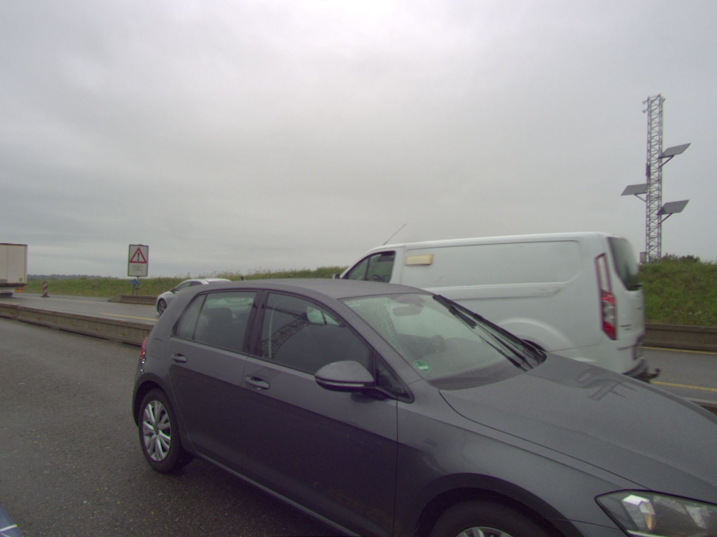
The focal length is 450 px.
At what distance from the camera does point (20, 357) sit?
26.5ft

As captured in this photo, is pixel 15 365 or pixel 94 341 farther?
pixel 94 341

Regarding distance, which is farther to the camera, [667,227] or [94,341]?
[94,341]

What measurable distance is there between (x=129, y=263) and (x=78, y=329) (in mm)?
18004

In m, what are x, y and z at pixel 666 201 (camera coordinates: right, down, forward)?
(2.91, -0.62, 4.47)

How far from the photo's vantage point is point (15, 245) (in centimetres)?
3034

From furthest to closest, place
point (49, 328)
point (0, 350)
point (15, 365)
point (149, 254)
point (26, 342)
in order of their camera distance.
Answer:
1. point (149, 254)
2. point (49, 328)
3. point (26, 342)
4. point (0, 350)
5. point (15, 365)

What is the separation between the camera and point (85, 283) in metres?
49.3

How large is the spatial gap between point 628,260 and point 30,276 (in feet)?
123

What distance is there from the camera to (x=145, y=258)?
2838 cm

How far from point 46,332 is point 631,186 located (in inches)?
543

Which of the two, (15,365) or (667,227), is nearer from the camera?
(667,227)

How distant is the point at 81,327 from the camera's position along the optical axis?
37.1 feet

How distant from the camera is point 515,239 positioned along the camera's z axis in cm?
544

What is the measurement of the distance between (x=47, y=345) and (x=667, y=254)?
1129 centimetres

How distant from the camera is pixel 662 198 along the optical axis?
4508 mm

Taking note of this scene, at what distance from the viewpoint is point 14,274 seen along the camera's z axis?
1191 inches

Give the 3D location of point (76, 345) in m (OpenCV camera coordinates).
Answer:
(-6.36, 1.69, 9.63)

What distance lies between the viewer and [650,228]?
4616 mm

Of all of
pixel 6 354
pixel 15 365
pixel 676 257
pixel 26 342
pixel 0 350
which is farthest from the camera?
pixel 26 342

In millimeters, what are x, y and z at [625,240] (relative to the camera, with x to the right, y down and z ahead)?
(2676, -282, 4730)

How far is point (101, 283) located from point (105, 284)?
100 centimetres

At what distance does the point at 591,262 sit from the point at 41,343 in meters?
11.1
